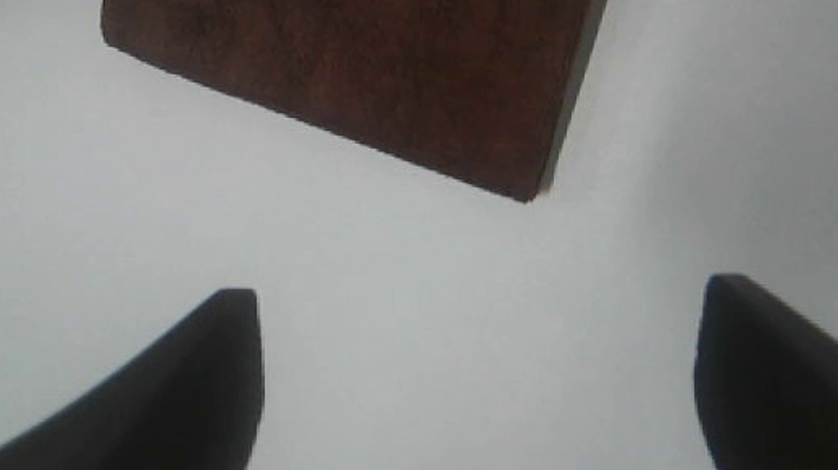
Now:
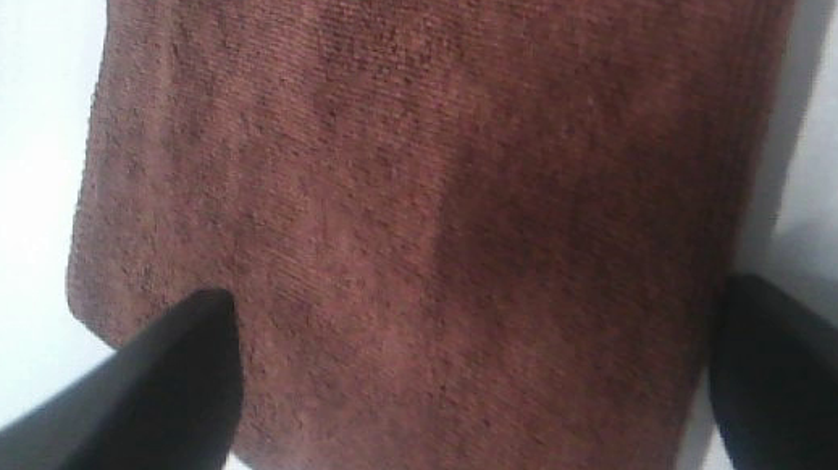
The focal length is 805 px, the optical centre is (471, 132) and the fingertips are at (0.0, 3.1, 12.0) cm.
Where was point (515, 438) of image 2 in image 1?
[491, 17]
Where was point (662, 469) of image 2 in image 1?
[583, 0]
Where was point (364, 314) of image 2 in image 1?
out of view
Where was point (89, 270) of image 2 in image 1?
out of view
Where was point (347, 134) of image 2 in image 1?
out of view
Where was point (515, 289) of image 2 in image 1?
out of view
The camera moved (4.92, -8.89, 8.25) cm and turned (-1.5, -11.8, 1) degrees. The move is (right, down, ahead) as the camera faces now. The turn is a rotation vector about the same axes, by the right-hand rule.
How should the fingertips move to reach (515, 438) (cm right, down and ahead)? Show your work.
Match in image 1: (491, 17)
Lens distortion: small
Without the rotation = (491, 17) rotated by (1.5, 11.8, -1) degrees = (658, -10)
Parallax in y = -10 - 438 = -448 px
Pixels from centre = -10 - 132 = -142 px
Depth = (focal length · move down - pixels from centre · move ahead) / parallax = (805 · (-8.89) - (-142) · 8.25) / (-448) = (-7156.45 - (-1171.5)) / (-448) = -5984.95 / (-448) = 13.4 cm
Right of the camera = (x - centre x) · depth / focal length = (515 - 471) · 13.4 / 805 = 0.7 cm
Down from the camera = (y - centre y) · depth / focal length = (438 - 132) · 13.4 / 805 = 5.1 cm
Offset = (right, down, depth) - fingertips = (0.7, 5.1, 13.4) - (0.0, 3.1, 12.0) = (0.7, 2.0, 1.4) cm
Between the fingers? no
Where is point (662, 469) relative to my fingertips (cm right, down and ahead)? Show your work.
Match in image 1: (583, 0)
Lens distortion: small
Without the rotation = (583, 0) rotated by (1.5, 11.8, -1) degrees = (758, -33)
Parallax in y = -33 - 469 = -502 px
Pixels from centre = -33 - 132 = -165 px
Depth = (focal length · move down - pixels from centre · move ahead) / parallax = (805 · (-8.89) - (-165) · 8.25) / (-502) = (-7156.45 - (-1361.25)) / (-502) = -5795.2 / (-502) = 11.5 cm
Right of the camera = (x - centre x) · depth / focal length = (662 - 471) · 11.5 / 805 = 2.7 cm
Down from the camera = (y - centre y) · depth / focal length = (469 - 132) · 11.5 / 805 = 4.8 cm
Offset = (right, down, depth) - fingertips = (2.7, 4.8, 11.5) - (0.0, 3.1, 12.0) = (2.7, 1.7, -0.5) cm
Between the fingers? maybe
